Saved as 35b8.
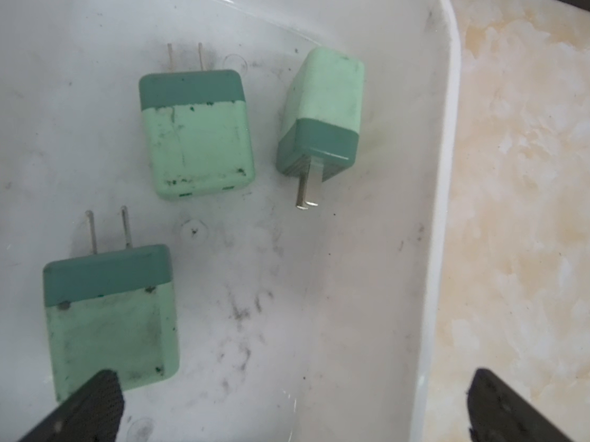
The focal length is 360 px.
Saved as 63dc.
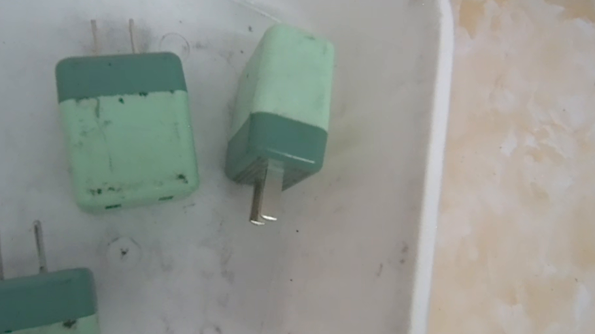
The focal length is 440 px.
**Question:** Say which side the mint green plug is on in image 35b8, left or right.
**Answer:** left

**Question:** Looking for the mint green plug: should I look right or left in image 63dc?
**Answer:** left

